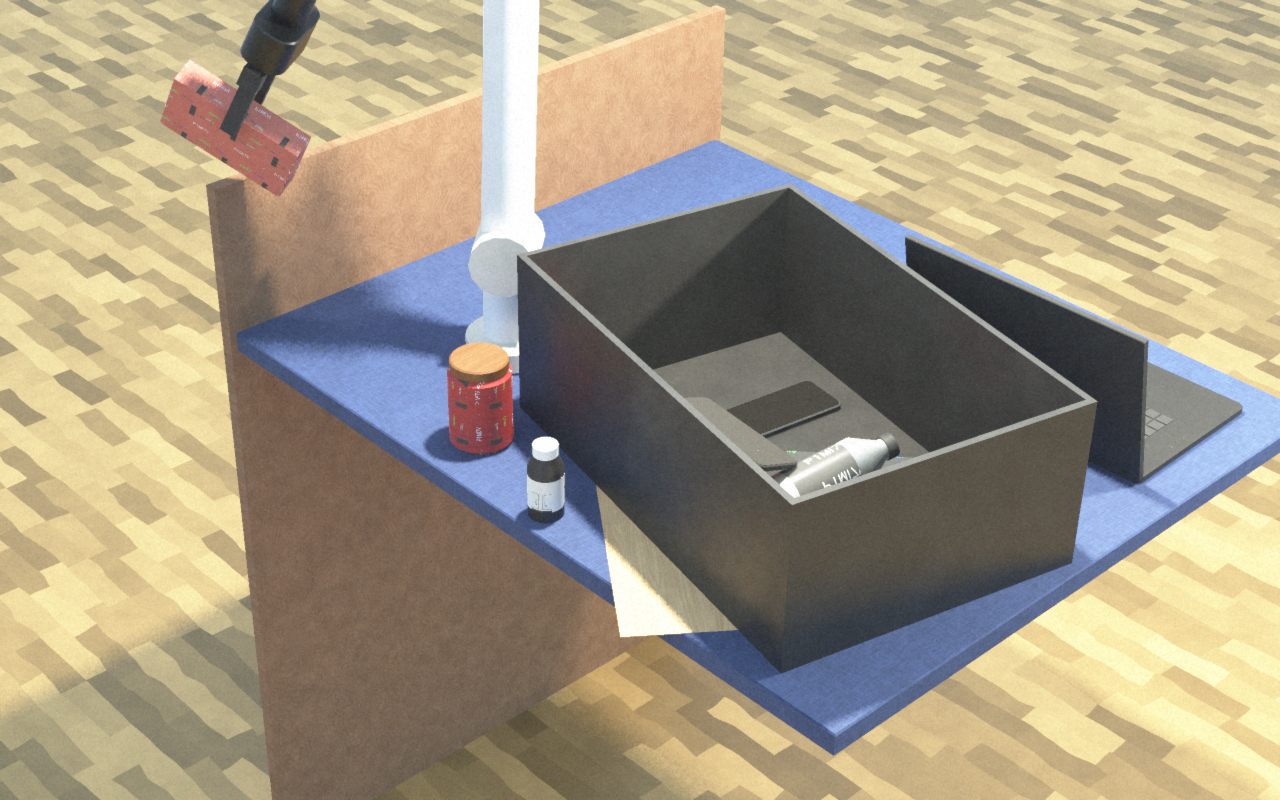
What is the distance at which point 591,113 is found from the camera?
10.199 ft

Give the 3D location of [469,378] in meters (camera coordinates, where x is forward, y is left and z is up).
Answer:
(2.505, 0.204, 0.026)

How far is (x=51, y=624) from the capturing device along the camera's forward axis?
148.72 inches

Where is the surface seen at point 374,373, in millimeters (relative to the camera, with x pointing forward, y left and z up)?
(2722, 345, 34)

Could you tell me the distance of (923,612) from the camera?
2.301 m

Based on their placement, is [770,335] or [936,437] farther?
[770,335]

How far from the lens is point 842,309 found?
2.669 meters

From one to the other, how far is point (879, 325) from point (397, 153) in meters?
0.729

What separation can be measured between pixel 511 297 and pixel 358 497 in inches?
21.85

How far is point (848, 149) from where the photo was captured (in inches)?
216.03

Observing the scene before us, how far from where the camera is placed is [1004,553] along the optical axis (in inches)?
91.51

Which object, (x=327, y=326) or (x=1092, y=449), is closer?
(x=1092, y=449)

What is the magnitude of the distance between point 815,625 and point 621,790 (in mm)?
1303

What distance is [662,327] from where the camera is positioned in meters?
2.707

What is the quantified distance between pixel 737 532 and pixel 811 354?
58.8 cm

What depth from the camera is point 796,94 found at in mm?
5776

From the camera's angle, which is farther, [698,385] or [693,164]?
[693,164]
